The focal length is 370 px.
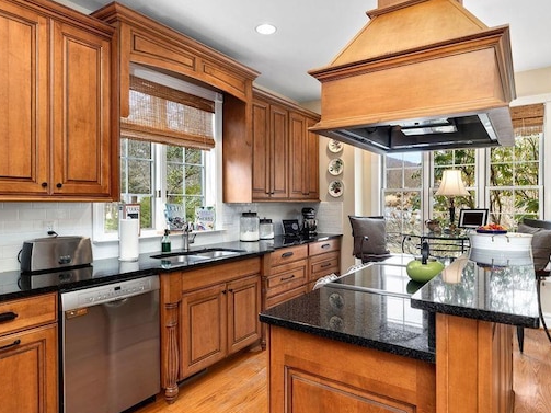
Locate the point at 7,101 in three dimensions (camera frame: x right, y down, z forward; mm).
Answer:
(-1414, -554, 2006)

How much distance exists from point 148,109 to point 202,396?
85.6 inches

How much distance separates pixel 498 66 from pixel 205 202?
2899mm

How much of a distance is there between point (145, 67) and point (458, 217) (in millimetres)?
3623

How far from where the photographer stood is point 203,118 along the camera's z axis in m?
3.53

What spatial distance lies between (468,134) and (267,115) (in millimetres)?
2460

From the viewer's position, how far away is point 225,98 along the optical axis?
146 inches

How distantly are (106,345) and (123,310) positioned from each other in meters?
0.20

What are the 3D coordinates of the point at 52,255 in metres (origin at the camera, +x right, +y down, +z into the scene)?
(-1.35, 0.30, 2.28)

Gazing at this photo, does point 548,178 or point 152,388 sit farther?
point 548,178

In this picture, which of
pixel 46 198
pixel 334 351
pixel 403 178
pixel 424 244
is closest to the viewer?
pixel 334 351

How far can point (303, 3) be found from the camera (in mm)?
2637

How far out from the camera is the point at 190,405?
2484 mm

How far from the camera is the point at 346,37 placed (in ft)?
10.5

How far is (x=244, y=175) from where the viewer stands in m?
3.71

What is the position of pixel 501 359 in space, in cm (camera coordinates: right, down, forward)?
(87, 59, 143)

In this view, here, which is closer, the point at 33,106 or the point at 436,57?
the point at 436,57

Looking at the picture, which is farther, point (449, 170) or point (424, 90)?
point (449, 170)

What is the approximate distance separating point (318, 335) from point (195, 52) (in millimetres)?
2463

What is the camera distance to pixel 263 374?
115 inches

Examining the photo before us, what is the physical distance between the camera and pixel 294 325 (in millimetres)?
1306

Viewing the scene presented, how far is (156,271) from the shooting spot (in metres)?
2.42

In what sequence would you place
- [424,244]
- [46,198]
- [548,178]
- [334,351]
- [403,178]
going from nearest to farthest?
1. [334,351]
2. [424,244]
3. [46,198]
4. [548,178]
5. [403,178]
